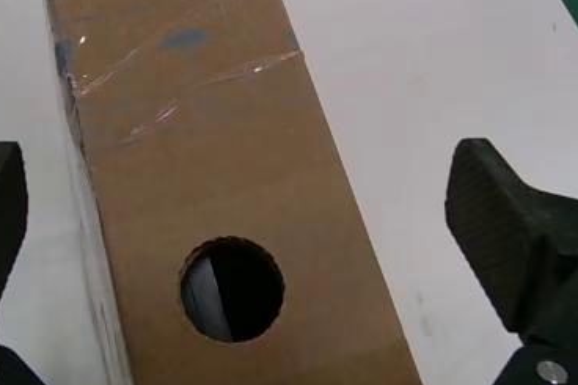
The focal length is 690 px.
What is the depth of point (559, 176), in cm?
40.7
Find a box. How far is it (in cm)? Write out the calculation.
Pixel: (220, 184)
Opposite edges: (99, 222), (342, 164)
Span in the image = sqrt((342 - 99)^2 + (222 - 164)^2) = 250 px
Actual span: about 4.9 cm
Depth = focal length * actual span / span in the image = 690 * 4.9 / 250 = 13.5 cm
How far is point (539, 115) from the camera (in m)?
0.421
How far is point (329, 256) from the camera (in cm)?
12.9
